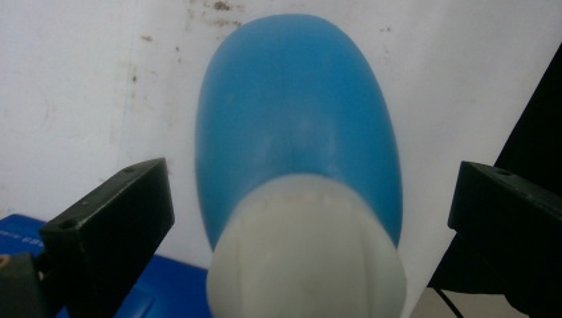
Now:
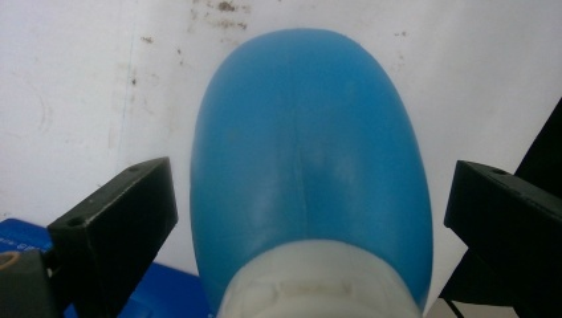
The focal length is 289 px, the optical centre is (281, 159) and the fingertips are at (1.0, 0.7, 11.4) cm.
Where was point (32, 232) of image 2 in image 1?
[36, 227]
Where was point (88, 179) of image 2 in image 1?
[90, 174]
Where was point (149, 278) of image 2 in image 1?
[150, 270]
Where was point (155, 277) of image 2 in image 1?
[157, 268]
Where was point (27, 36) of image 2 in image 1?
[31, 36]
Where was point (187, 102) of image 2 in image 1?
[185, 97]
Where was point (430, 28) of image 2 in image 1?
[413, 24]
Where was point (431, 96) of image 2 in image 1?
[415, 88]
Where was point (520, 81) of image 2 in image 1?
[498, 72]
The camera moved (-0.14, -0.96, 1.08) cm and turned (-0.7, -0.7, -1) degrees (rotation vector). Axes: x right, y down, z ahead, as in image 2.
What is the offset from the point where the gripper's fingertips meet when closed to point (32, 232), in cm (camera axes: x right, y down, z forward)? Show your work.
Same point in image 1: (36, 227)
Lens distortion: small
Without the rotation = (36, 227) rotated by (0.7, 0.7, 1) degrees = (42, 218)
Disparity in y = 218 − 232 = -14 px
Pixels from centre = 218 − 159 = 59 px
Depth = (focal length × move down − pixels from centre × move ahead) ÷ disparity = (289 × (-0.96) − 59 × 1.08) ÷ (-14) = (-277.44 − 63.72) ÷ (-14) = -341.16 ÷ (-14) = 24.4 cm
Right of the camera ≈ -21.3 cm
Down from the camera ≈ 6.3 cm
Offset = (right, down, depth) − fingertips = (-21.3, 6.3, 24.4) − (1.0, 0.7, 11.4) = (-22.3, 5.6, 13.0) cm
Is that point where the fingertips would close? no
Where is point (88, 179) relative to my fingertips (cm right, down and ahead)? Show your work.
Same point in image 1: (90, 174)
Lens distortion: small
Without the rotation = (90, 174) rotated by (0.7, 0.7, 1) degrees = (95, 167)
Disparity in y = 167 − 179 = -12 px
Pixels from centre = 167 − 159 = 8 px
Depth = (focal length × move down − pixels from centre × move ahead) ÷ disparity = (289 × (-0.96) − 8 × 1.08) ÷ (-12) = (-277.44 − 8.64) ÷ (-12) = -286.08 ÷ (-12) = 23.8 cm
Right of the camera ≈ -16.1 cm
Down from the camera ≈ 1.7 cm
Offset = (right, down, depth) − fingertips = (-16.1, 1.7, 23.8) − (1.0, 0.7, 11.4) = (-17.1, 1.0, 12.4) cm
Is that point where the fingertips would close? no
